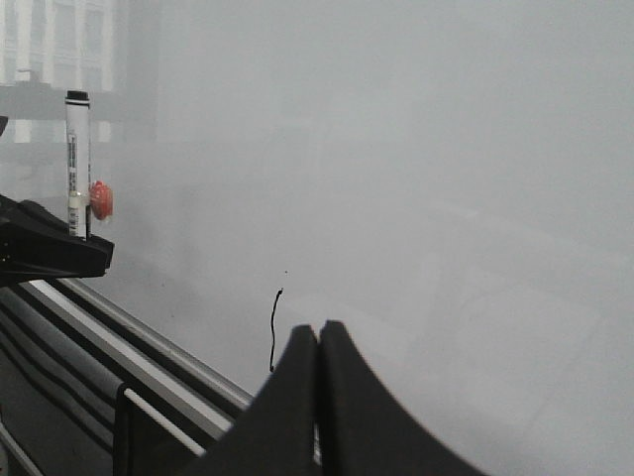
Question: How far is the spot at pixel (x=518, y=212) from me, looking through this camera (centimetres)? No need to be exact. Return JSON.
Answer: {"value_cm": 29}

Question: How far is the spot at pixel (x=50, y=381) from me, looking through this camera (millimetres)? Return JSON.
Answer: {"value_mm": 749}

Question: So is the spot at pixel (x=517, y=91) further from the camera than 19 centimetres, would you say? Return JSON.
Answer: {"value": true}

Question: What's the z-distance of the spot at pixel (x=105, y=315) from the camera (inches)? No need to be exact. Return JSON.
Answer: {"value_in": 25}

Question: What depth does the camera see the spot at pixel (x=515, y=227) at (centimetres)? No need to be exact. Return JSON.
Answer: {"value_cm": 30}

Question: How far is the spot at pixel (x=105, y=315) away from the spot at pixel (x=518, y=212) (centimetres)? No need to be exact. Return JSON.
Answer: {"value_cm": 53}

